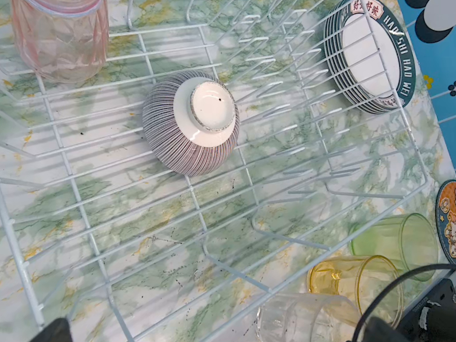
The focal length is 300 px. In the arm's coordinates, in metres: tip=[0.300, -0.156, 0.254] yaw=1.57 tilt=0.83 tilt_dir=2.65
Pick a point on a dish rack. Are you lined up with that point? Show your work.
Dish rack: pixel (94, 200)
Spot straight below the gripper: (105, 273)
Offset right in the picture ≈ -0.014 m
Offset up in the picture ≈ 0.067 m
Picture right, in the arm's axes = (cos(yaw), sin(yaw)) = (cos(1.57), sin(1.57)) = (0.001, 1.000)
Picture up, in the arm's axes = (-sin(yaw), cos(yaw)) = (-1.000, 0.001)
Move = offset right × picture right + offset up × picture up = -0.014 × (0.001, 1.000) + 0.067 × (-1.000, 0.001) = (-0.067, -0.014) m
Target = tip + move = (0.300, -0.156) + (-0.067, -0.014) = (0.233, -0.170) m
Length of the move = √((-0.067)² + (-0.014)²) = 0.068 m
Lined up (within 0.02 m)? 0.068 ≥ 0.02, so no
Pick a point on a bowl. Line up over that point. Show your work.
Bowl: pixel (191, 122)
Spot straight below the gripper: (105, 273)
Offset right in the picture ≈ 0.061 m
Offset up in the picture ≈ 0.132 m
Picture right, in the arm's axes = (cos(yaw), sin(yaw)) = (cos(1.57), sin(1.57)) = (0.001, 1.000)
Picture up, in the arm's axes = (-sin(yaw), cos(yaw)) = (-1.000, 0.001)
Move = offset right × picture right + offset up × picture up = 0.061 × (0.001, 1.000) + 0.132 × (-1.000, 0.001) = (-0.132, 0.061) m
Target = tip + move = (0.300, -0.156) + (-0.132, 0.061) = (0.168, -0.095) m
Length of the move = √((-0.132)² + 0.061²) = 0.145 m
Lined up before moving (within 0.02 m)? 0.145 ≥ 0.02, so no
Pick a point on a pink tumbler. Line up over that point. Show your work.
Pink tumbler: pixel (58, 13)
Spot straight below the gripper: (105, 273)
Offset right in the picture ≈ -0.061 m
Offset up in the picture ≈ 0.177 m
Picture right, in the arm's axes = (cos(yaw), sin(yaw)) = (cos(1.57), sin(1.57)) = (0.001, 1.000)
Picture up, in the arm's axes = (-sin(yaw), cos(yaw)) = (-1.000, 0.001)
Move = offset right × picture right + offset up × picture up = -0.061 × (0.001, 1.000) + 0.177 × (-1.000, 0.001) = (-0.177, -0.061) m
Target = tip + move = (0.300, -0.156) + (-0.177, -0.061) = (0.123, -0.217) m
Length of the move = √((-0.177)² + (-0.061)²) = 0.187 m
Lined up before moving (within 0.02 m)? 0.187 ≥ 0.02, so no
